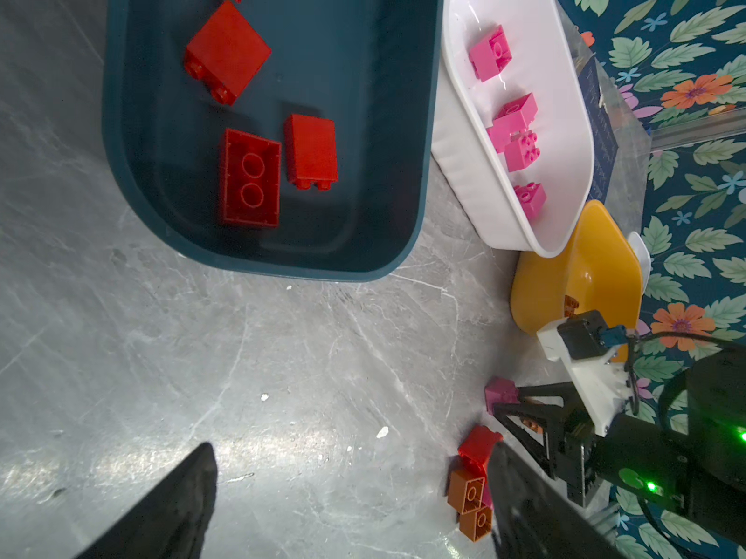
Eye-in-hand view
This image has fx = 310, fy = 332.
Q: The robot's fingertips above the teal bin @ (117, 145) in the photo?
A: No.
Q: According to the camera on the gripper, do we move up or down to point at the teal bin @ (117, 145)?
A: Direction: up.
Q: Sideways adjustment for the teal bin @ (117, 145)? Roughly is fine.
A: Roughly 87 millimetres to the left for the teal bin @ (117, 145).
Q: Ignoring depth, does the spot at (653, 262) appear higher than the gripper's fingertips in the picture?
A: Yes.
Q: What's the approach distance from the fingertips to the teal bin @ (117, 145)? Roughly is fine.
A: It's 59 millimetres.
